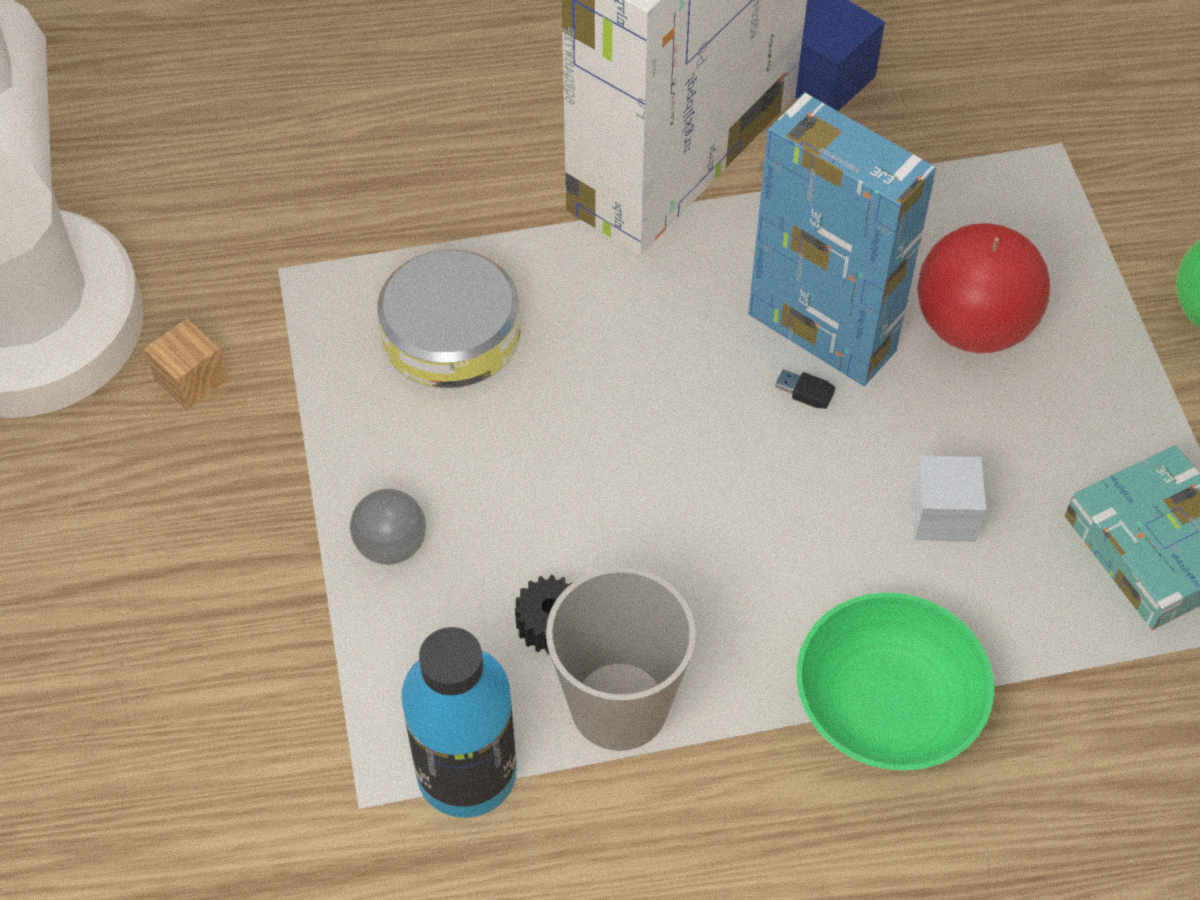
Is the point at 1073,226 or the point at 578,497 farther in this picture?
the point at 1073,226

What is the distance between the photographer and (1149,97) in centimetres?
129.7

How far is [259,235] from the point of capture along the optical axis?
1.231 meters

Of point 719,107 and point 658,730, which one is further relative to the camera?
point 719,107

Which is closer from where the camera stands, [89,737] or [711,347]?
[89,737]

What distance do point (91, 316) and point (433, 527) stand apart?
9.63 inches

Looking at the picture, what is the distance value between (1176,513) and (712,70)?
374 mm

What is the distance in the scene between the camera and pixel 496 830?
101.3 centimetres

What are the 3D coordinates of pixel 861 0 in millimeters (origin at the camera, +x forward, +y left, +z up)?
(1346, -182, 313)

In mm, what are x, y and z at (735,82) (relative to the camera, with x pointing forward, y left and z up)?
(1198, -84, 227)

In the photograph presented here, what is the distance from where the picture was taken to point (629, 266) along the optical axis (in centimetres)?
121.7

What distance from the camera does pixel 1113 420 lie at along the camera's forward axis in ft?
3.784

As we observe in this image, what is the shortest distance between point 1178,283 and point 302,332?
53.3 centimetres

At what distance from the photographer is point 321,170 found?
4.138ft

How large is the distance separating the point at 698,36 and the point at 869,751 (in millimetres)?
418

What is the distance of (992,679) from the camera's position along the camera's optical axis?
1.027m

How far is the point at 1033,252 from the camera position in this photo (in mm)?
1140
